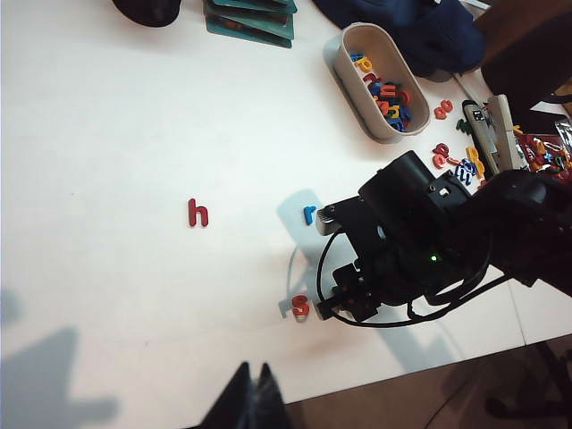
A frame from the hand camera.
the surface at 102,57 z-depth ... 468 millimetres
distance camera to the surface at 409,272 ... 360 millimetres
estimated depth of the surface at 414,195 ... 329 millimetres
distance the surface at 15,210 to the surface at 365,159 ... 442 millimetres
